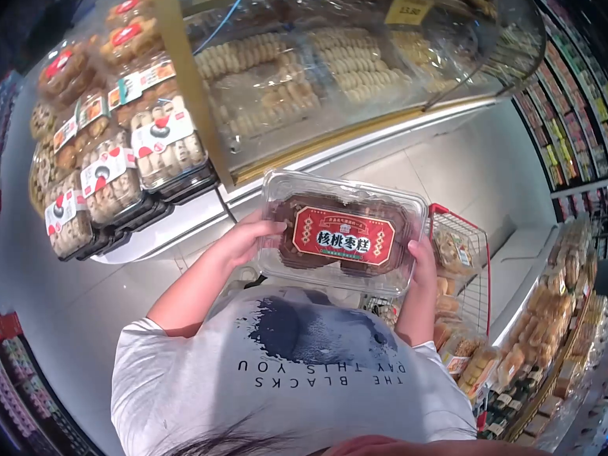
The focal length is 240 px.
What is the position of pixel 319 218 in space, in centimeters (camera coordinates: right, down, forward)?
(2.1, -1.3, 33.3)

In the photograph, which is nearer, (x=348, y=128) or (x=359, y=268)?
(x=359, y=268)

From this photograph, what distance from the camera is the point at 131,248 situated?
0.611 m

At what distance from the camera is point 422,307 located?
1.163ft

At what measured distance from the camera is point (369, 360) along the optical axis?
23.7 centimetres

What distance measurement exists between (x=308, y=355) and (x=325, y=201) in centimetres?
20.8

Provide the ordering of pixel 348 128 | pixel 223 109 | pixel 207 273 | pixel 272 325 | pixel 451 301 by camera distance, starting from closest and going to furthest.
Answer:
pixel 272 325 < pixel 207 273 < pixel 223 109 < pixel 348 128 < pixel 451 301

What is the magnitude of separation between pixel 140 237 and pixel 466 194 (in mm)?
2073

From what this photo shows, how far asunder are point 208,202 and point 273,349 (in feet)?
1.741

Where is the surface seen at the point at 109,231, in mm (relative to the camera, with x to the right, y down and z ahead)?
(-499, 9, 468)

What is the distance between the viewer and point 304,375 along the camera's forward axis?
20.8 cm

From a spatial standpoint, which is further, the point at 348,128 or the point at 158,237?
the point at 348,128

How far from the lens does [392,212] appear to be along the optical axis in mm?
332

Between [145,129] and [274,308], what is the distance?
42.2 centimetres

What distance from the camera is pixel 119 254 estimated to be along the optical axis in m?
0.600

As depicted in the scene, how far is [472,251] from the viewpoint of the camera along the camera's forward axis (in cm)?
84.4

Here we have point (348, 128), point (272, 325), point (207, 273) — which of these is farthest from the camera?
point (348, 128)

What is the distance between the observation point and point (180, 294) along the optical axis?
0.320m

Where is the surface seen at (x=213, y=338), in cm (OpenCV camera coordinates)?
(-10.1, 12.2, 23.2)

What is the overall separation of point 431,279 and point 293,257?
0.720 feet

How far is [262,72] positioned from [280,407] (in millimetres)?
859

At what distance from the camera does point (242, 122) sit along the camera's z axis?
0.592 meters

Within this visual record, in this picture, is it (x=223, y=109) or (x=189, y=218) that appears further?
(x=189, y=218)
